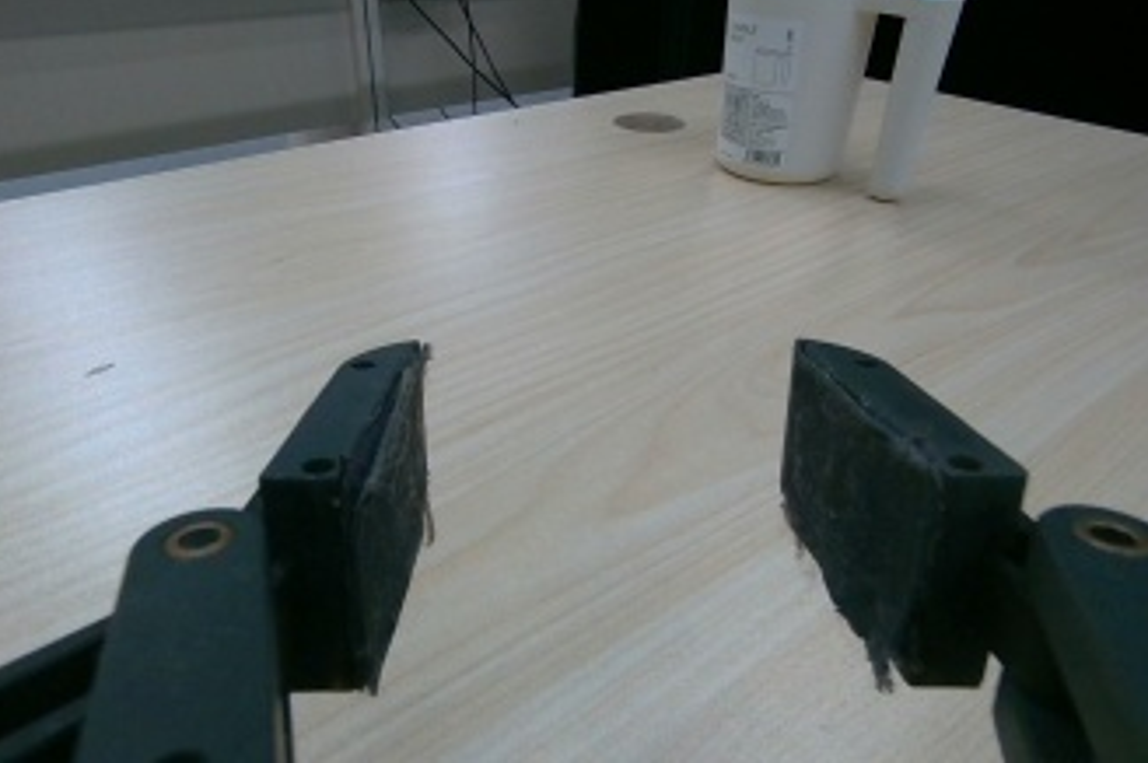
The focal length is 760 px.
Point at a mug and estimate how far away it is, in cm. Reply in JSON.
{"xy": [799, 78], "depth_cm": 37.5}
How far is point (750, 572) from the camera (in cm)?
18.1
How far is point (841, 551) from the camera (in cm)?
9.0
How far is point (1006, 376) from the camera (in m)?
0.253
